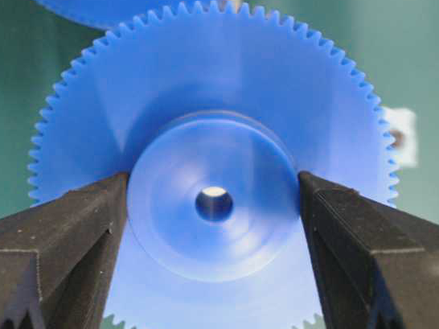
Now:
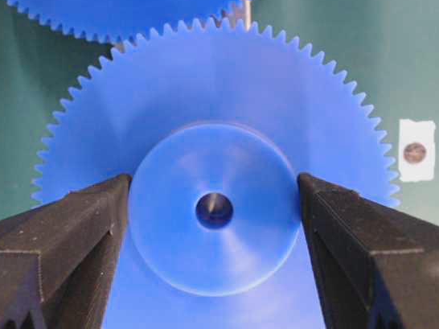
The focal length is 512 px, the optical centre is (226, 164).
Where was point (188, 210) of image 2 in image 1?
moved
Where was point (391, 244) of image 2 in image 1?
on the gripper
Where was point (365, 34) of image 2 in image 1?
[347, 36]
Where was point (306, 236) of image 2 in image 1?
on the gripper
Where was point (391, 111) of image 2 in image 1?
hidden
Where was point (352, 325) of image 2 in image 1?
on the gripper
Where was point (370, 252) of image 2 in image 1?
on the gripper
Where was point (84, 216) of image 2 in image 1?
on the gripper
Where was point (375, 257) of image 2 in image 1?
on the gripper
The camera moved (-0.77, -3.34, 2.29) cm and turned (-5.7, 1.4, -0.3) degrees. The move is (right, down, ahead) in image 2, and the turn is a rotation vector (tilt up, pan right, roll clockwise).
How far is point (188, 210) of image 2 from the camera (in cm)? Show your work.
Match in image 1: it moved, so can't triangulate
Depth by eye ≈ 15.2 cm
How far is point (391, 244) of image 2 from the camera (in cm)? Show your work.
Match in image 1: it moves with the camera, so can't triangulate
Depth by eye ≈ 10.1 cm
